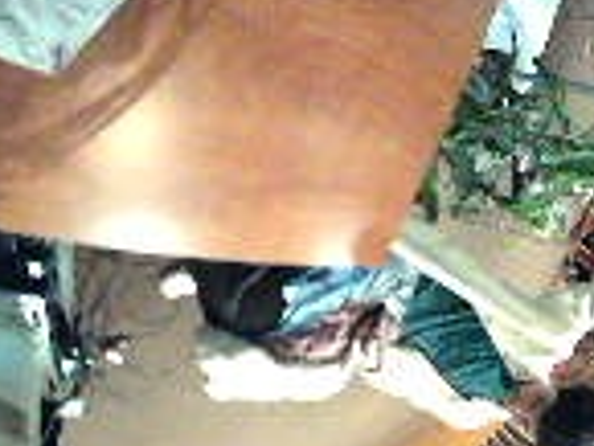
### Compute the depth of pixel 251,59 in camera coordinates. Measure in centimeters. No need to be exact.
27cm or so.

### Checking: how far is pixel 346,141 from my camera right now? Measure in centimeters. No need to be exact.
It's about 36cm away.

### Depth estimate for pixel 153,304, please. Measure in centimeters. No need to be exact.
119cm.

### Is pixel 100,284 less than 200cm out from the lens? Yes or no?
Yes.

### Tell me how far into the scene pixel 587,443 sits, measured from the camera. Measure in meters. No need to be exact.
Pixel 587,443 sits about 0.38m away.

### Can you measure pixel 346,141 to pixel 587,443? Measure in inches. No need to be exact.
Roughly 32in in a straight line.

